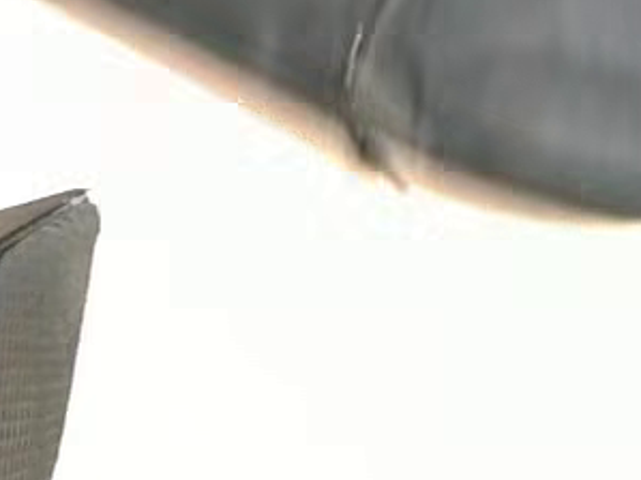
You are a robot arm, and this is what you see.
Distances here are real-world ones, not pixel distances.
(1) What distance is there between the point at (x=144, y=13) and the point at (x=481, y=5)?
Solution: roughly 10.1 cm
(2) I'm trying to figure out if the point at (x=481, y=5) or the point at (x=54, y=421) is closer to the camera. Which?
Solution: It's the point at (x=54, y=421).
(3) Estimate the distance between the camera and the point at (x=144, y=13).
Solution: The depth is 25.1 cm.
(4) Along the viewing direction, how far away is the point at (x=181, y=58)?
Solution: 24.6 cm from the camera.
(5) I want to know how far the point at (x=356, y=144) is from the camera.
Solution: Roughly 23.1 cm from the viewpoint.
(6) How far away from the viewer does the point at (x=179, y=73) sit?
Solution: I'd say 24.4 cm.
